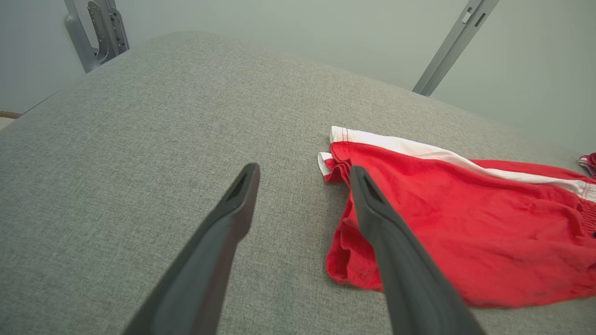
In camera coordinates, the spot at pixel <417, 123> has a depth of 30.1 cm.
The camera is separated from the spot at pixel <277, 44> by 60.5 cm.
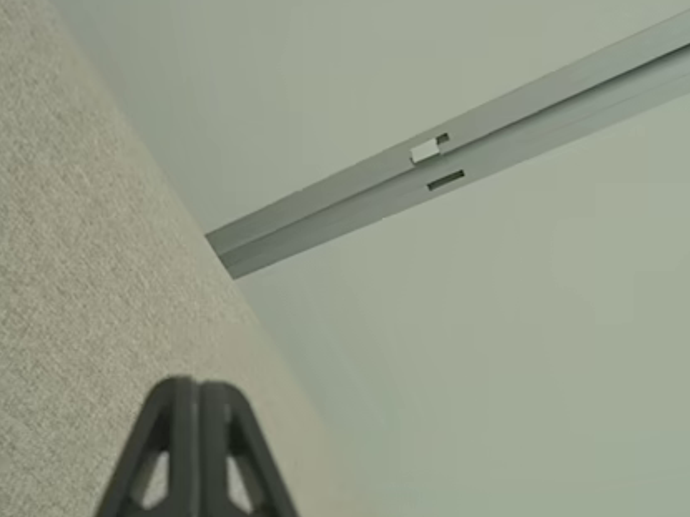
In camera coordinates, the spot at pixel <562, 235> has a depth of 78.2 cm.
The camera is separated from the spot at pixel <45, 496> by 21.2 cm.
